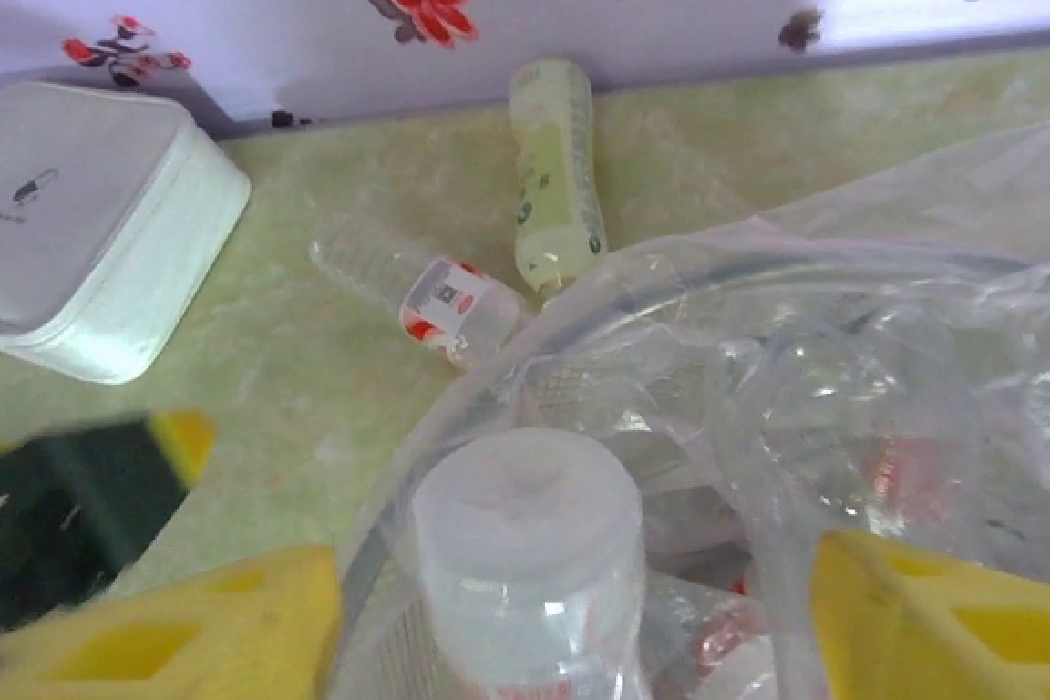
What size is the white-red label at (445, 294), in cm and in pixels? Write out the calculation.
Real size ~ 5.8 cm
Opposite edges: (423, 341), (461, 262)
Size in pixels = sqrt((461 - 423)**2 + (341 - 262)**2) = 88 px
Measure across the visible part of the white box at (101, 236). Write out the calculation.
Real size ~ 24.6 cm
Opposite edges: (85, 380), (118, 94)
Size in pixels = sqrt((118 - 85)**2 + (380 - 94)**2) = 288 px
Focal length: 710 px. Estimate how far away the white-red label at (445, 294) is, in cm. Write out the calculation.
Depth = focal length * real size / size in pixels = 710 * 5.8 / 88 = 46.8 cm
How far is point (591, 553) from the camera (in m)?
0.149
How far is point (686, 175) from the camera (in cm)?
54.2
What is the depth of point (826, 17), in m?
0.538
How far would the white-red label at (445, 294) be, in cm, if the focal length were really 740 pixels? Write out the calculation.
Depth = focal length * real size / size in pixels = 740 * 5.8 / 88 = 48.8 cm
